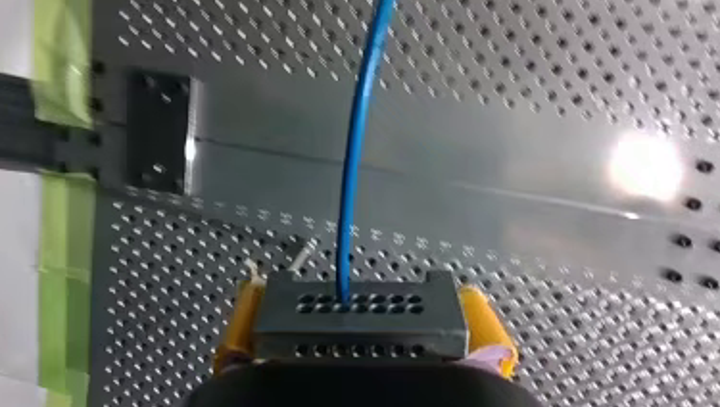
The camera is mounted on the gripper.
Length of the straight line joining pixel (402, 246) and pixel (655, 235)?
[1] 0.964 meters
[2] 0.206 meters
[3] 0.445 meters
[4] 0.095 meters
Answer:
[2]
How far is pixel (402, 246) from me, looking through this camera?
[1] 0.162 meters
[2] 0.873 meters
[3] 0.284 meters
[4] 0.498 meters
Answer:
[4]
I need the actual distance from pixel (557, 208) to pixel (415, 141), not the on-screen one.
[1] 0.885 meters
[2] 0.466 meters
[3] 0.129 meters
[4] 0.245 meters
Answer:
[3]
From the camera, how far is pixel (24, 45)?
[1] 0.488 meters
[2] 0.105 meters
[3] 0.049 meters
[4] 0.226 meters
Answer:
[1]
How far away does pixel (450, 70) sit from the point where this was shot?
[1] 0.466 meters
[2] 0.228 meters
Answer:
[1]
Give me the range from the camera to pixel (557, 208).
[1] 0.479 meters
[2] 0.259 meters
Answer:
[1]
Find the real distance, not the image one, between pixel (24, 45) and pixel (432, 219).
[1] 0.375 meters
[2] 0.551 meters
Answer:
[1]
Estimate the camera's range to pixel (432, 219).
[1] 1.433 meters
[2] 0.491 meters
[3] 2.448 meters
[4] 0.839 meters
Answer:
[2]
